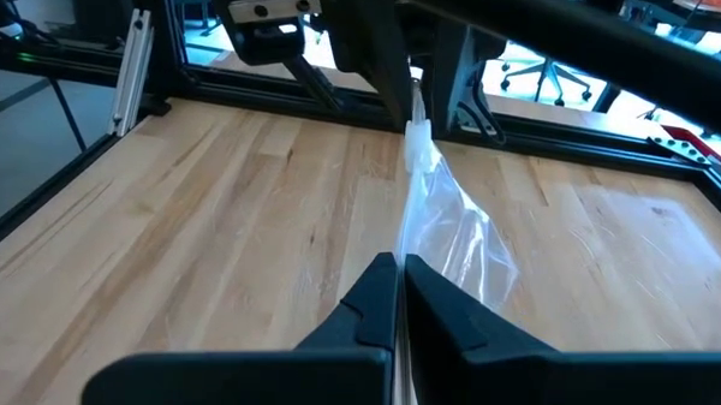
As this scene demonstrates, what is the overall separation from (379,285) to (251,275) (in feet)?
0.827

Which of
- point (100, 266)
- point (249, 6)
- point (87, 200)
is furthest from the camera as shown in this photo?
point (87, 200)

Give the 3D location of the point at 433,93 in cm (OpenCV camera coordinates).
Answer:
(2.6, -3.9, 13.9)

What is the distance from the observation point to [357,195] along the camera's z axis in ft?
1.342

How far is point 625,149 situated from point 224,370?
649 mm

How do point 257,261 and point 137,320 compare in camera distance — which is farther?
point 257,261

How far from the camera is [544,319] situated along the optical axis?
315mm

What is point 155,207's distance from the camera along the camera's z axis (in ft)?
1.182

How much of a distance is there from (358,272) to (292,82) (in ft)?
1.097

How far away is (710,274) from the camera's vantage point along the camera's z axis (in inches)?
14.96

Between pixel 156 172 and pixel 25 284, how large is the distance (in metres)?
0.151

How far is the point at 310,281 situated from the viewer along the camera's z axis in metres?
0.317

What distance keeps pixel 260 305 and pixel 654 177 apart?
530mm

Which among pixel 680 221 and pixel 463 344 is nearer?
pixel 463 344

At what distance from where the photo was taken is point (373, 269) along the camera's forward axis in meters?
0.093

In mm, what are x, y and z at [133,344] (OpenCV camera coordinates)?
(-152, 95, 259)

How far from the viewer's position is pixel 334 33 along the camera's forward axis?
0.173 metres

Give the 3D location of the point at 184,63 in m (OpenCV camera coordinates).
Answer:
(-0.230, -0.182, 0.508)

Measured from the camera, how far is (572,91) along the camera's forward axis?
102.56 inches

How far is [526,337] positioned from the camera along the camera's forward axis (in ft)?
0.205

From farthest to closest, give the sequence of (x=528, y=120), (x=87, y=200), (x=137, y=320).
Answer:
1. (x=528, y=120)
2. (x=87, y=200)
3. (x=137, y=320)

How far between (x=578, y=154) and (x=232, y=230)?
446 millimetres

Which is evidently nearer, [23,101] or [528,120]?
[528,120]
